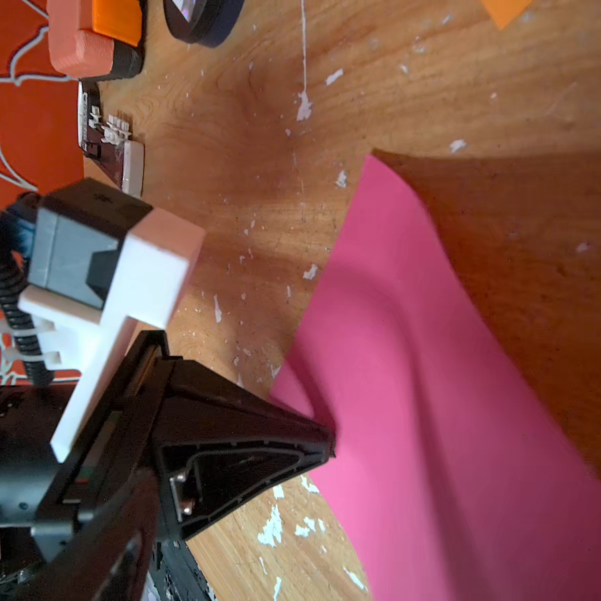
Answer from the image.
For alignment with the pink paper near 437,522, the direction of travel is right.
